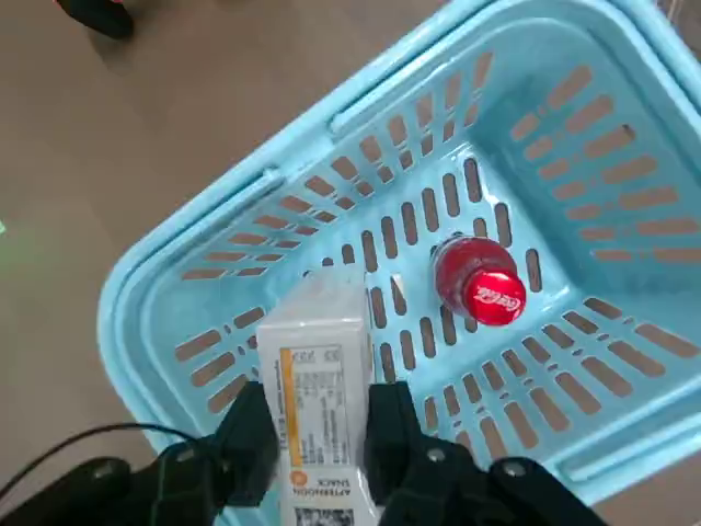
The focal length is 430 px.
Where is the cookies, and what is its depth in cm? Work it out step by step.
Position in the image: (315, 373)
Edges: (266, 400), (367, 395)
Size in the image = √((367 - 266)² + (400 - 395)²) = 101 px
Real size ≈ 3.0 cm
Depth = focal length · real size / size in the image = 430 · 3.0 / 101 = 12.8 cm
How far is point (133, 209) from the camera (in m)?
0.42
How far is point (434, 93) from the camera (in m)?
0.23
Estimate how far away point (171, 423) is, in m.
0.23
